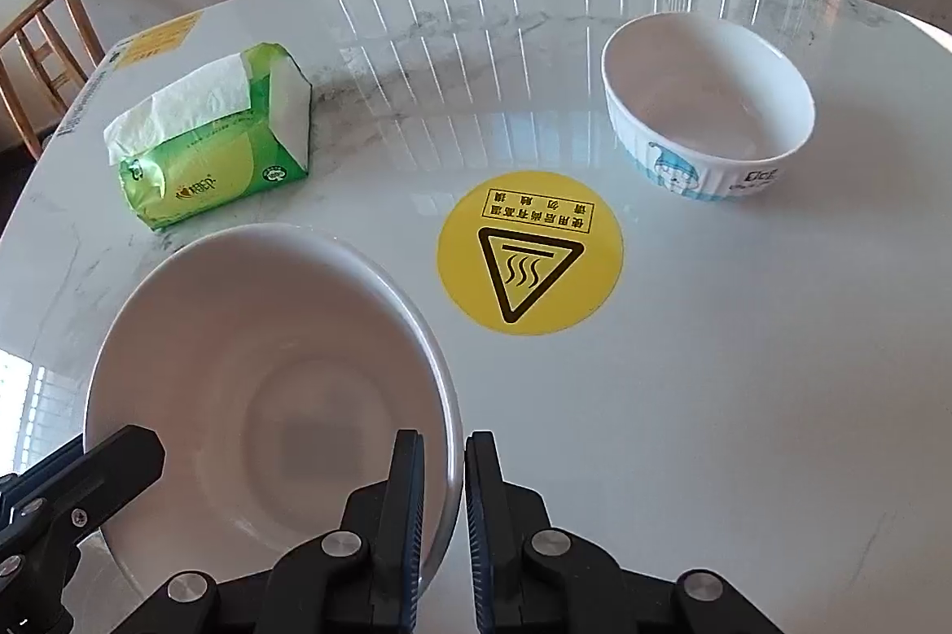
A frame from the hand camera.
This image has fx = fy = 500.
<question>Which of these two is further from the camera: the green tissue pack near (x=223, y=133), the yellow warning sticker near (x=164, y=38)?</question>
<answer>yellow warning sticker</answer>
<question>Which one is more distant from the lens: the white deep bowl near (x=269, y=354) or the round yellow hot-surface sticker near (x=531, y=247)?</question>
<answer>round yellow hot-surface sticker</answer>
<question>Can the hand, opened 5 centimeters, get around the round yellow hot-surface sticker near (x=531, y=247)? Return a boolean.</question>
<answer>False</answer>
